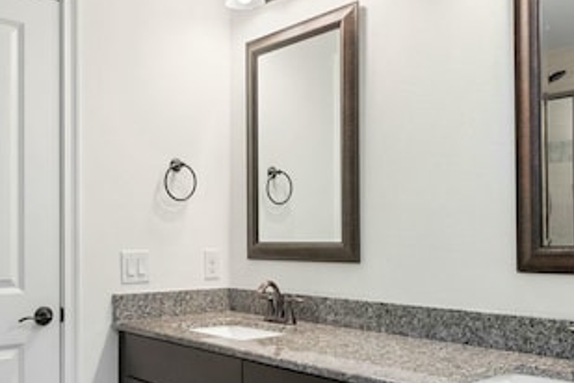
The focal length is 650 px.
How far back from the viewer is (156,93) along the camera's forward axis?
99.7 inches

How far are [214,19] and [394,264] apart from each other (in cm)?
131

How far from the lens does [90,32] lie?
235cm

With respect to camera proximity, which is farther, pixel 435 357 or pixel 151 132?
pixel 151 132

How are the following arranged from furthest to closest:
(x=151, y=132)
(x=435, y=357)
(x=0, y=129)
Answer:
(x=151, y=132) → (x=0, y=129) → (x=435, y=357)

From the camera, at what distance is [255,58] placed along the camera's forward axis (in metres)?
2.68

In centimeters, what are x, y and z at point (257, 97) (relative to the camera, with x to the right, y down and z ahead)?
(-13, -37, 267)

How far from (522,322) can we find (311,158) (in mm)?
949

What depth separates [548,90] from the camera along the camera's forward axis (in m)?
1.83

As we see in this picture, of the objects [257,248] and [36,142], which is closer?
[36,142]

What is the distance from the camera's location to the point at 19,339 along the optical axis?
2.11 meters

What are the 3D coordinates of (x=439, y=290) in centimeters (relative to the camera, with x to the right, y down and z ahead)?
(46, 31, 203)

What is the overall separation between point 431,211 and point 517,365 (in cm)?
55

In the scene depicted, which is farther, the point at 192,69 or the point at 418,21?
the point at 192,69

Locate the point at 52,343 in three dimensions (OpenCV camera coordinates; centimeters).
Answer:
(-82, 53, 219)

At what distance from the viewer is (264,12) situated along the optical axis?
267 centimetres

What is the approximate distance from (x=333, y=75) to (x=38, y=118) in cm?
104

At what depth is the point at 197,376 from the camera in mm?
1971

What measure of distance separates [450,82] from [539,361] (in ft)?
2.75

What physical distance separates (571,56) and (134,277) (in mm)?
1594

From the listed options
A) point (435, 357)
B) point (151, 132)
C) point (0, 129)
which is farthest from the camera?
point (151, 132)

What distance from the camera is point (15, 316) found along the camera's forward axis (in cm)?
211

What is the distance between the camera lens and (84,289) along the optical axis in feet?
7.44
